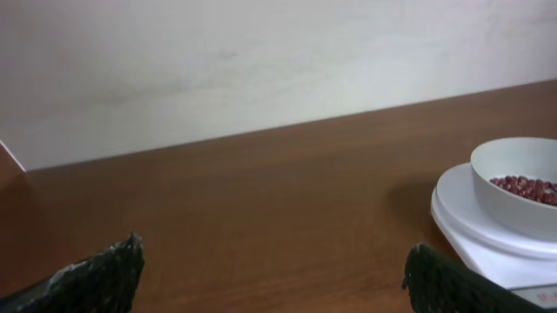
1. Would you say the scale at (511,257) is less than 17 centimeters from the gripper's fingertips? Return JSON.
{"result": false}
